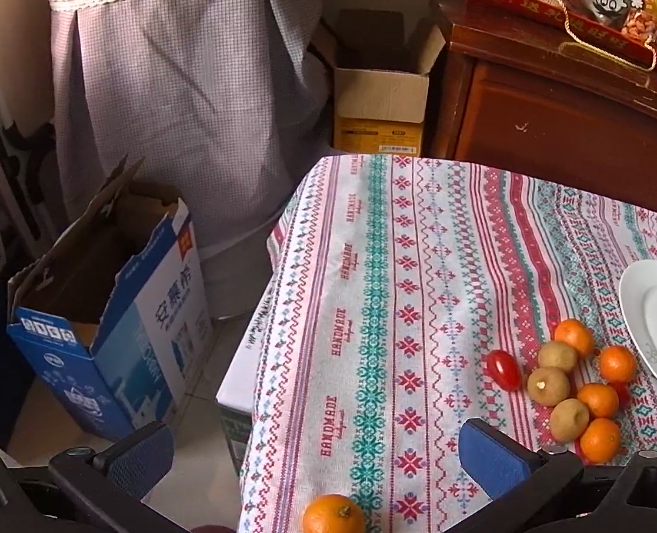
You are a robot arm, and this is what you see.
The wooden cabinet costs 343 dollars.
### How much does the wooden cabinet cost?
343 dollars.

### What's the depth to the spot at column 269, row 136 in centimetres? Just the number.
53.3

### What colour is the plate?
White.

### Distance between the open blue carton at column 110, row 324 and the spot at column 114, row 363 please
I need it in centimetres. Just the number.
5.1

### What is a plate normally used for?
Serving food.

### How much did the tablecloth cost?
Can't tell from the photo.

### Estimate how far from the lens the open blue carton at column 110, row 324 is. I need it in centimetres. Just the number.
39.1

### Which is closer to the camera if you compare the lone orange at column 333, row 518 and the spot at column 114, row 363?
lone orange at column 333, row 518

